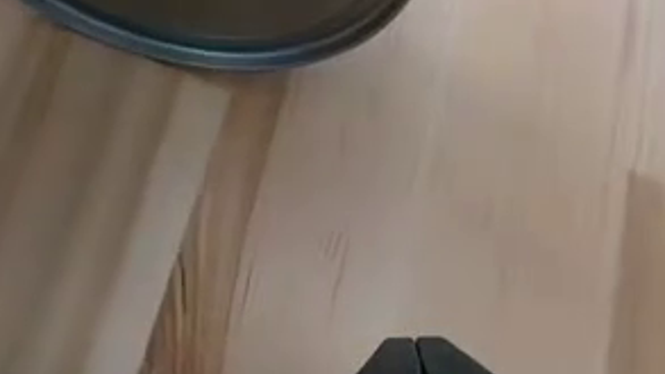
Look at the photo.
Tell me the distance between the camera and the point at <577, 338>. A rough figure will do.
156 millimetres
In the actual world, the point at <250, 293> is how far from the point at <364, 298>? A rough figure will do.
23 millimetres
What's the depth to the point at <595, 341>? A rough figure will do.
157 millimetres
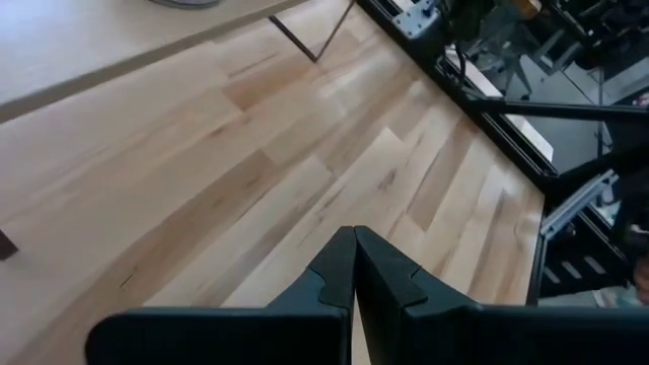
Tell me the distance between the camera and the point at <209, 18>. A rough figure will do.
216 millimetres
In the actual world, the point at <509, 192> is how far from the point at <53, 261>? A rough figure will do.
628 millimetres
What's the depth to the point at <68, 77>? A rough figure will do.
155 millimetres
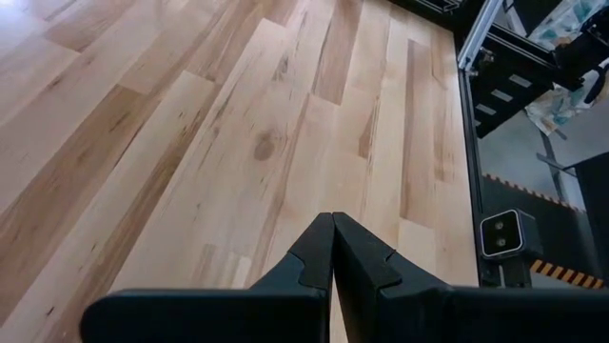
Tell me the distance between the camera and the point at <515, 196>. A rough figure will do.
1736 millimetres
In the actual world, the point at <177, 158> is how far from the point at <330, 106>? A rough figure will do.
186 millimetres
What's the depth to the point at <330, 106>? A rough figure will do.
370 millimetres
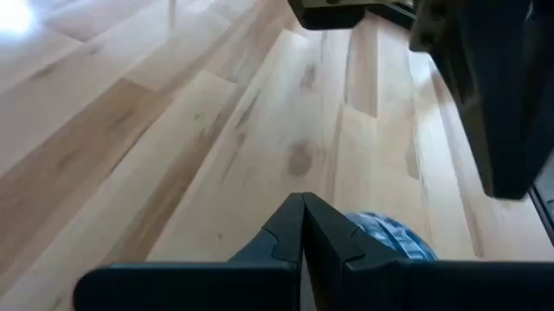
Tell me the distance between the camera and the point at <207, 157>. A rough figure will do.
196 millimetres
In the actual world, the point at <207, 157> is how far from the point at <516, 23>? A rough figure will do.
171 millimetres
What's the depth to the point at <234, 46>? A rough figure will do.
293 millimetres
